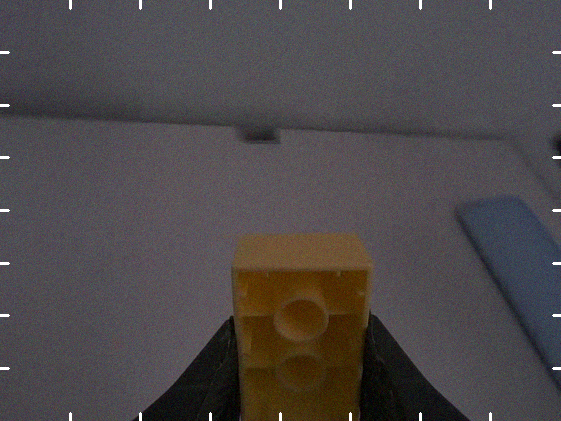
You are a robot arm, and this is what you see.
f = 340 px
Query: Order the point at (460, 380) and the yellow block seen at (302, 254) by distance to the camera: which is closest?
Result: yellow block seen at (302, 254)
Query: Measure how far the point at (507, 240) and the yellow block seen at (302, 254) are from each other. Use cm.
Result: 72.0
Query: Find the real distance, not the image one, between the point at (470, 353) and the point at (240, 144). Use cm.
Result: 43.2
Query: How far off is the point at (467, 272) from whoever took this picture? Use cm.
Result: 56.3
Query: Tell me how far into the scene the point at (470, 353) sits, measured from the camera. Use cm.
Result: 47.3
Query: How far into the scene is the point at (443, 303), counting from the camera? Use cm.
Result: 49.8
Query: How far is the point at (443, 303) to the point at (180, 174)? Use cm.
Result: 40.9
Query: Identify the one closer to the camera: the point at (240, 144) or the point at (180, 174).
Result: point at (180, 174)
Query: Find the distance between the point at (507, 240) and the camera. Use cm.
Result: 66.2
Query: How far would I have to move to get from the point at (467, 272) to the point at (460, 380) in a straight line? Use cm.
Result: 18.6
